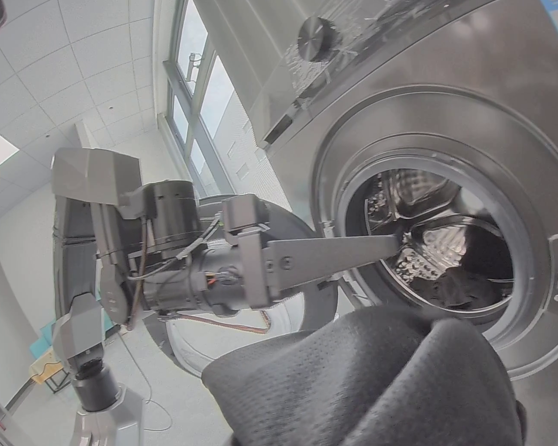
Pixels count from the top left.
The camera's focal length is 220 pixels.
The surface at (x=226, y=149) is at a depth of 243.6 cm.
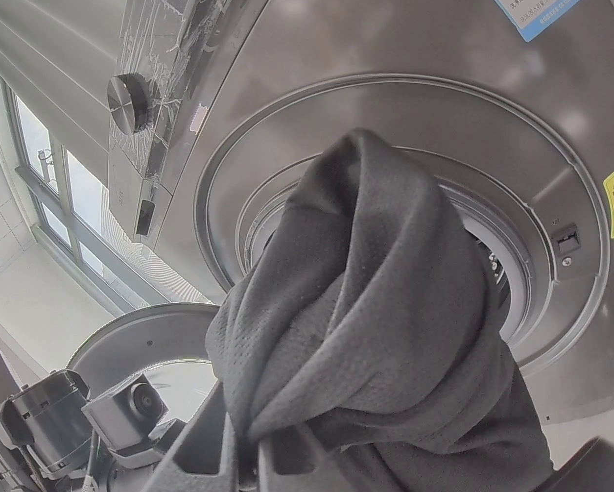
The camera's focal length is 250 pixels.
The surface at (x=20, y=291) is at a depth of 192.8 cm.
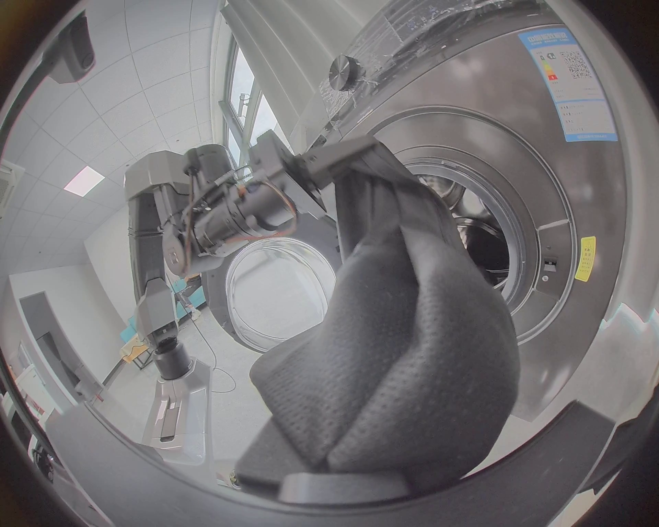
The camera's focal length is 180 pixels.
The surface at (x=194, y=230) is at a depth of 16.8 cm.
